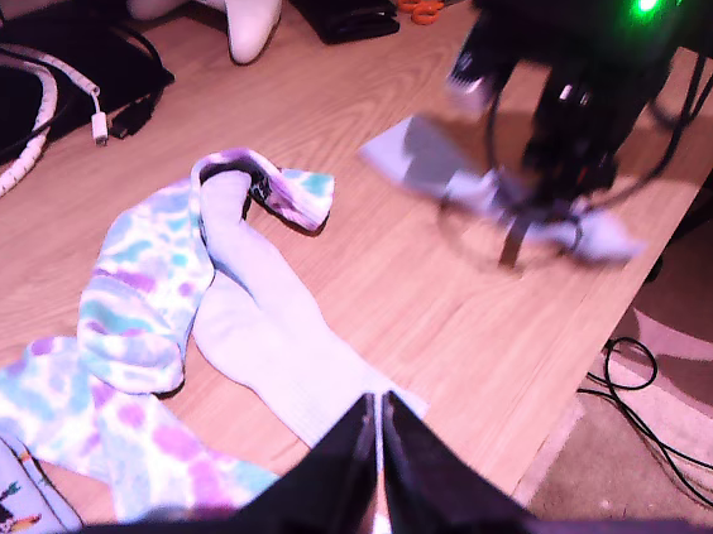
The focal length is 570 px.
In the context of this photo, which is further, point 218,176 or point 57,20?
point 57,20

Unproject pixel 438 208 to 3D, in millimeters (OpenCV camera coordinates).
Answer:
(66, -47, 464)

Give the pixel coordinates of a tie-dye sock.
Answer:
(149,293)

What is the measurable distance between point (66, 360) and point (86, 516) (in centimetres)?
8.5

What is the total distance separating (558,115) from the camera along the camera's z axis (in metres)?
0.375

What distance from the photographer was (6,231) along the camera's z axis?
16.31 inches

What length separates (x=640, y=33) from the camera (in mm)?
313

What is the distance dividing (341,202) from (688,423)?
107.0cm

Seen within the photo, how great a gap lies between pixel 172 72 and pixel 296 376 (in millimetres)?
344

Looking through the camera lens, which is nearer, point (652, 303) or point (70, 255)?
point (70, 255)

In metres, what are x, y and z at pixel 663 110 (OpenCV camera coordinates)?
(0.304, -0.155, 0.575)

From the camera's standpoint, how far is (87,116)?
0.492 meters

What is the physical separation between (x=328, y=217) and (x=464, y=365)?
157 mm

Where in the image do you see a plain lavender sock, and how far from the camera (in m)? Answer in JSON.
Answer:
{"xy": [276, 342], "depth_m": 0.374}

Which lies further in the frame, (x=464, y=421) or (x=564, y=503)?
(x=564, y=503)

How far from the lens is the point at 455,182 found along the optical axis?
0.485 m

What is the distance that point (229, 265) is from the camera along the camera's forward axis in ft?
1.229

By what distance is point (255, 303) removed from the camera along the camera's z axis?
1.232 ft

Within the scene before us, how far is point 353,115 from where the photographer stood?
20.94 inches
